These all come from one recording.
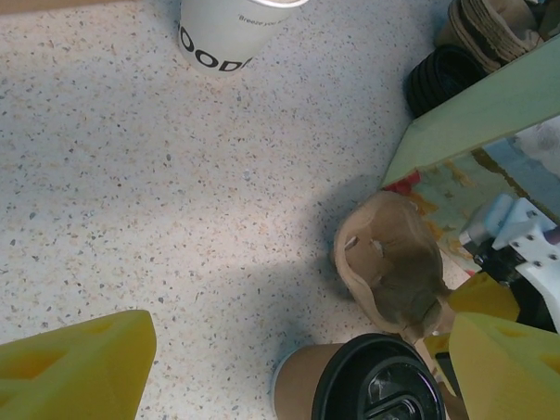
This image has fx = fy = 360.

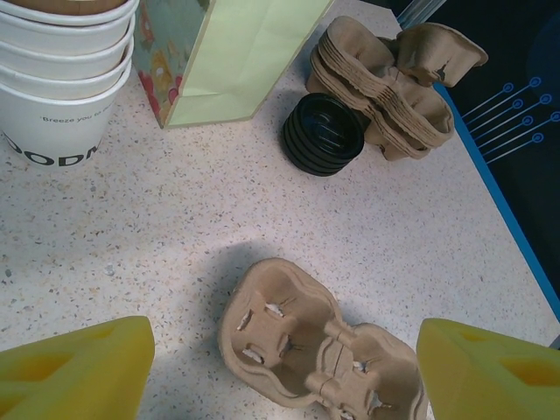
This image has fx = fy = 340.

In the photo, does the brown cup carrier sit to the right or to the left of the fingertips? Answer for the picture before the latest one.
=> right
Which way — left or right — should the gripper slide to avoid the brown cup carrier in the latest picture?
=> left
